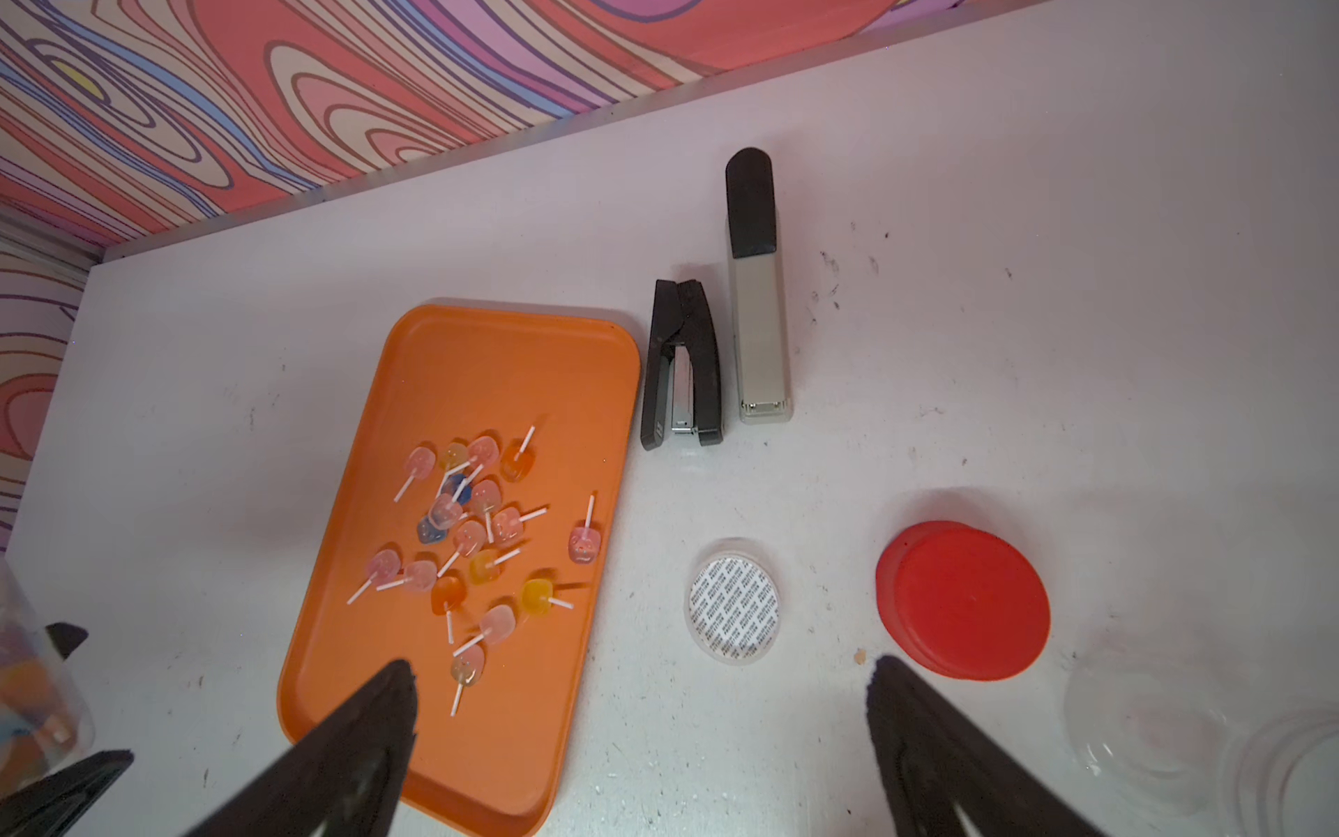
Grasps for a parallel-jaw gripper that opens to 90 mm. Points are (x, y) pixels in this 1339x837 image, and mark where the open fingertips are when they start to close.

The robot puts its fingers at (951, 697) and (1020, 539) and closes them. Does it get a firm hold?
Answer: Yes

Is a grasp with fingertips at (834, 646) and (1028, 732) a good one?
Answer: No

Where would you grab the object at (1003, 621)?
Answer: [[938, 693], [956, 504]]

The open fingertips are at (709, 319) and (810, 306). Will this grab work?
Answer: Yes

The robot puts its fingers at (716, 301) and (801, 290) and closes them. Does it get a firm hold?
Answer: Yes

